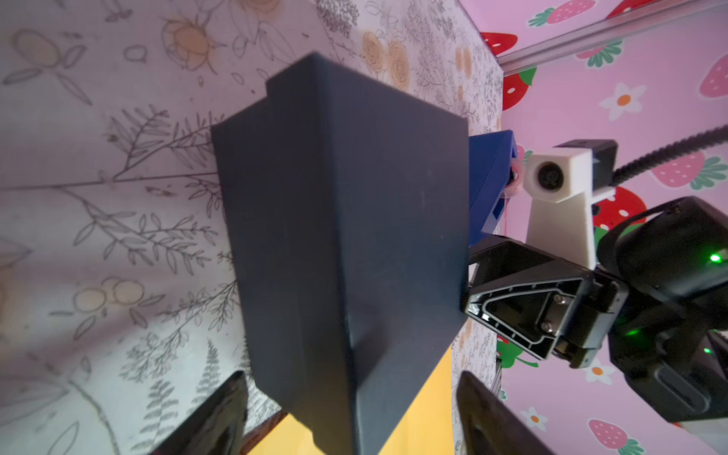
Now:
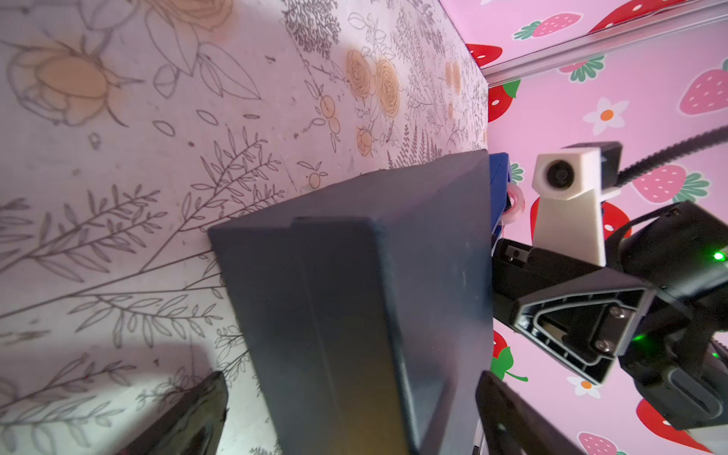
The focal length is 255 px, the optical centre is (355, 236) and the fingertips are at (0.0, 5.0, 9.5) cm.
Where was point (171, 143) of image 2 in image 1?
[241, 89]
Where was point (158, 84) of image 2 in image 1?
[235, 48]
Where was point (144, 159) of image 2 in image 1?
[226, 97]
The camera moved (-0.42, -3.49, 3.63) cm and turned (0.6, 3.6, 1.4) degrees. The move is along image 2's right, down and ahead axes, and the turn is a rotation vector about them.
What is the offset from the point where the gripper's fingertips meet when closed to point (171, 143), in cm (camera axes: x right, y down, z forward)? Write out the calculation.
Match in image 1: (241, 89)
Lens distortion: small, but non-square pixels can throw off triangulation
Depth ≈ 8.2 cm
Right of the camera ≈ -5.9 cm
Down from the camera ≈ -2.8 cm
From the fingertips = (right, down, depth) − fingertips = (-5.9, -2.8, 8.2) − (0.0, 5.0, 9.5) = (-5.9, -7.8, -1.3) cm
Between the fingers? no
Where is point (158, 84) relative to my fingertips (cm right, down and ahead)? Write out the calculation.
Match in image 1: (235, 48)
Lens distortion: small
Without the rotation = (235, 48) rotated by (-0.6, -3.6, -1.4) degrees = (211, 49)
Shift in x = 211 − 158 = 53 px
Pixels from centre = 211 − 355 = -144 px
Depth = (focal length × move right − pixels from centre × move ahead) / shift = (255 × (-0.42) − (-144) × 3.63) / 53 = (-107.1 − (-522.72)) / 53 = 415.62 / 53 = 7.8 cm
Right of the camera ≈ -6.1 cm
Down from the camera ≈ -4.4 cm
From the fingertips = (right, down, depth) − fingertips = (-6.1, -4.4, 7.8) − (0.0, 5.0, 9.5) = (-6.1, -9.4, -1.7) cm
Between the fingers? no
